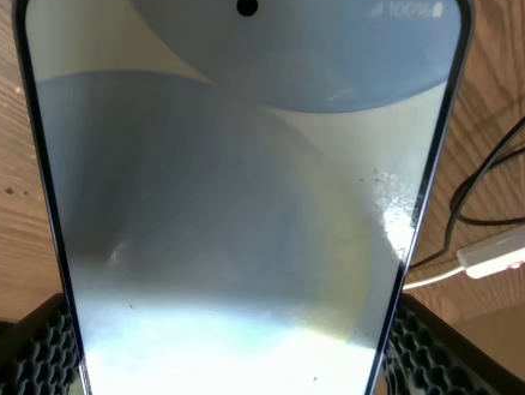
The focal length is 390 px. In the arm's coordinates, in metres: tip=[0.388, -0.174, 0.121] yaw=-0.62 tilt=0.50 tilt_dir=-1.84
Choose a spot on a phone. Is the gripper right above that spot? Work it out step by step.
Phone: pixel (240, 88)
Spot straight below the gripper: (215, 317)
Error right in the picture: about 0.009 m
Error up in the picture: about 0.052 m
Picture right, in the arm's axes = (cos(yaw), sin(yaw)) = (cos(-0.62), sin(-0.62)) = (0.814, -0.581)
Picture up, in the arm's axes = (-sin(yaw), cos(yaw)) = (0.581, 0.814)
Move = error right * picture right + error up * picture up = 0.009 * (0.814, -0.581) + 0.052 * (0.581, 0.814) = (0.038, 0.037) m
New position = tip + move = (0.388, -0.174) + (0.038, 0.037) = (0.426, -0.137) m
Length of the move = sqrt(0.038^2 + 0.037^2) = 0.053 m
Lined up (within 0.02 m)? 0.053 >= 0.02, so no
